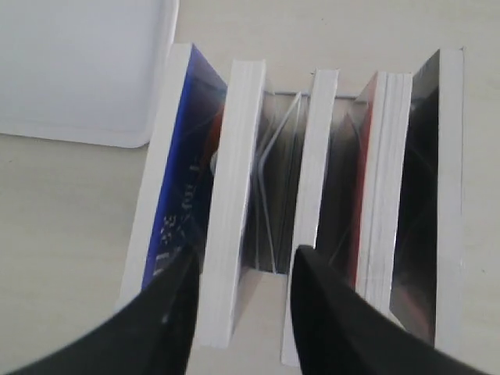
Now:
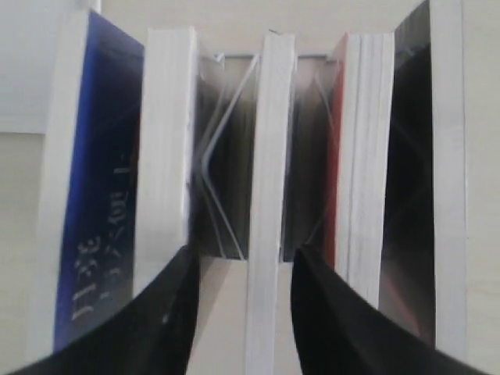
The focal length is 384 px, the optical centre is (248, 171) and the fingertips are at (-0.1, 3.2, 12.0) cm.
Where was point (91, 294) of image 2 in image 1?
[165, 260]
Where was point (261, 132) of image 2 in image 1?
[307, 148]
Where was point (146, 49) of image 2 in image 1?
[230, 75]
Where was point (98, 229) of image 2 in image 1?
[175, 209]
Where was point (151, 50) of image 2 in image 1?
[233, 76]
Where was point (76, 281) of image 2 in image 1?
[159, 245]
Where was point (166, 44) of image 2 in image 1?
[244, 73]
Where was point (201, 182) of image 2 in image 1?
[256, 184]
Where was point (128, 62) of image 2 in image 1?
[208, 87]
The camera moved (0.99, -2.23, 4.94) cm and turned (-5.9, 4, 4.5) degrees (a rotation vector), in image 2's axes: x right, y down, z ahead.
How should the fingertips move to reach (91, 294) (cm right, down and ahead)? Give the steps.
Same point in image 1: (165, 260)
Lens distortion: small
Without the rotation = (165, 260) rotated by (5.9, -4, -4.5) degrees = (144, 228)
Disparity in y = 228 - 294 = -66 px
Pixels from centre = 228 - 171 = 57 px
Depth = (focal length * move down - pixels from centre * move ahead) / disparity = (384 * (-2.23) - 57 * 4.94) / (-66) = (-856.32 - 281.58) / (-66) = -1137.9 / (-66) = 17.2 cm
Right of the camera = (x - centre x) * depth / focal length = (91 - 248) * 17.2 / 384 = -7.0 cm
Down from the camera = (y - centre y) * depth / focal length = (294 - 171) * 17.2 / 384 = 5.5 cm
Offset = (right, down, depth) - fingertips = (-7.0, 5.5, 17.2) - (-0.1, 3.2, 12.0) = (-6.9, 2.3, 5.2) cm
Between the fingers? no
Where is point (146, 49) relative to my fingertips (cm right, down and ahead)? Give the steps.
Same point in image 1: (230, 75)
Lens distortion: small
Without the rotation = (230, 75) rotated by (5.9, -4, -4.5) degrees = (193, 34)
Disparity in x = 193 - 146 = 47 px
Pixels from centre = 193 - 248 = -55 px
Depth = (focal length * move right - pixels from centre * move ahead) / disparity = (384 * 0.99 - (-55) * 4.94) / 47 = (380.16 - (-271.7)) / 47 = 651.86 / 47 = 13.9 cm
Right of the camera = (x - centre x) * depth / focal length = (146 - 248) * 13.9 / 384 = -3.7 cm
Down from the camera = (y - centre y) * depth / focal length = (49 - 171) * 13.9 / 384 = -4.4 cm
Offset = (right, down, depth) - fingertips = (-3.7, -4.4, 13.9) - (-0.1, 3.2, 12.0) = (-3.6, -7.6, 1.9) cm
Between the fingers? no
